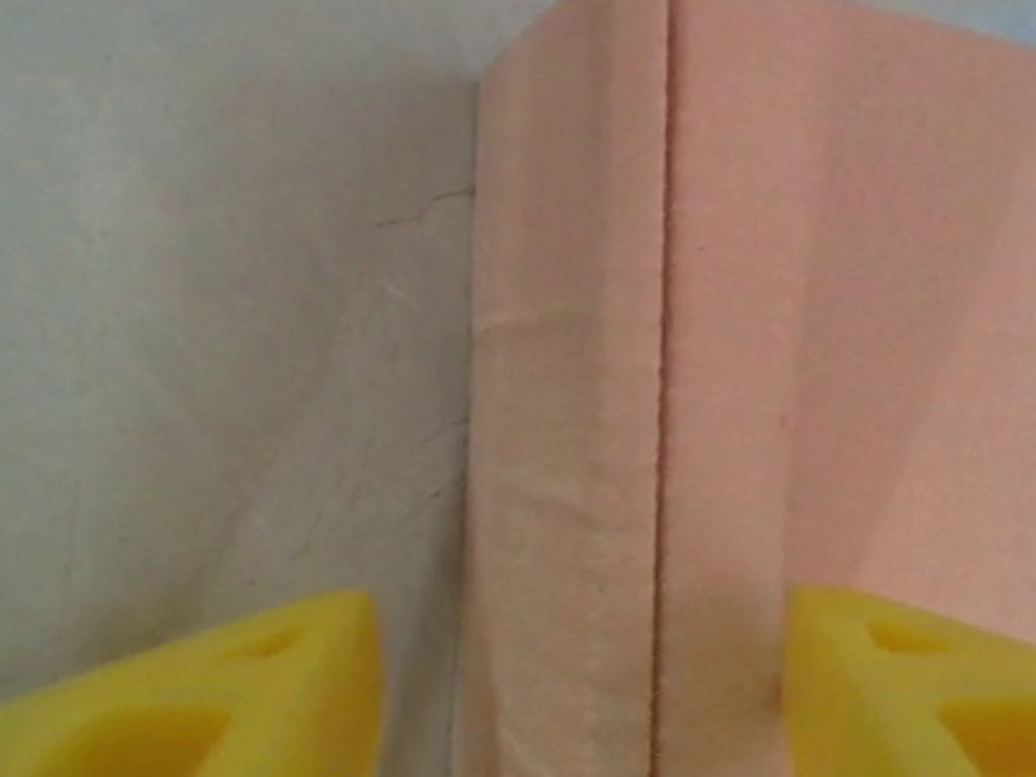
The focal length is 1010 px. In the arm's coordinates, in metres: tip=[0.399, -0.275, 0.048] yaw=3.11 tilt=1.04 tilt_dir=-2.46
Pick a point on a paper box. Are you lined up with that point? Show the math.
Paper box: pixel (991, 333)
Going straight down, the gripper lands at: (577, 642)
Gap right in the picture ≈ 0.040 m
Gap up in the picture ≈ 0.029 m
Picture right, in the arm's axes = (cos(yaw), sin(yaw)) = (cos(3.11), sin(3.11)) = (-1.000, 0.032)
Picture up, in the arm's axes = (-sin(yaw), cos(yaw)) = (-0.032, -1.000)
Move = gap right * picture right + gap up * picture up = 0.040 * (-1.000, 0.032) + 0.029 * (-0.032, -1.000) = (-0.041, -0.028) m
New position = tip + move = (0.399, -0.275) + (-0.041, -0.028) = (0.358, -0.303) m
Distance to move = sqrt((-0.041)^2 + (-0.028)^2) = 0.050 m
Lined up (within 0.02 m)? 0.050 >= 0.02, so no
